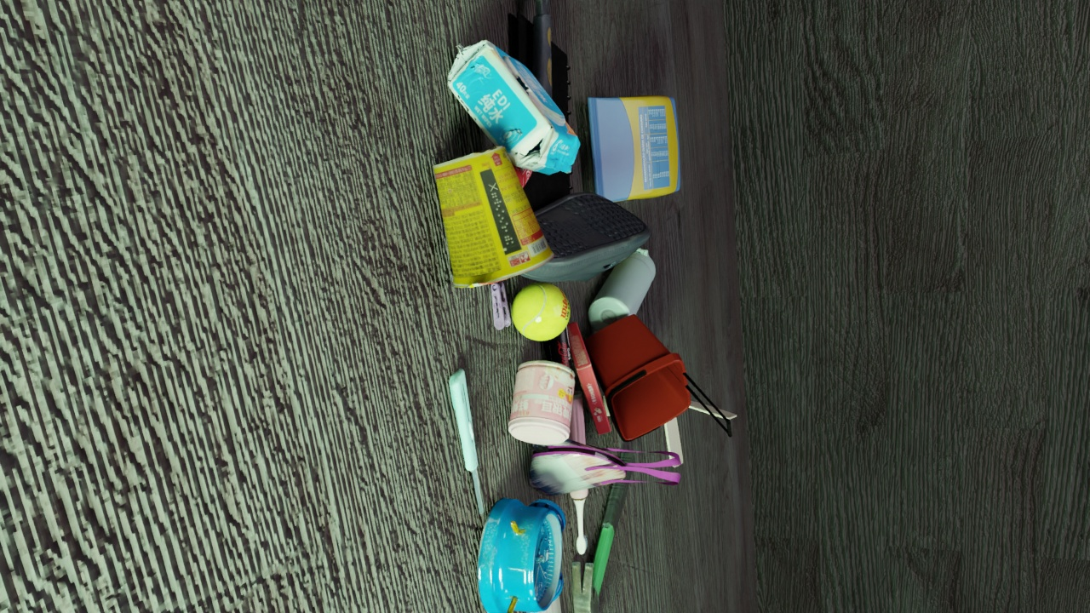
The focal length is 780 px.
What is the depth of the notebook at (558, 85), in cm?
95.9
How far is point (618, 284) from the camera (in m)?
1.181
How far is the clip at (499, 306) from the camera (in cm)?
83.1
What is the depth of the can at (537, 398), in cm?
86.2
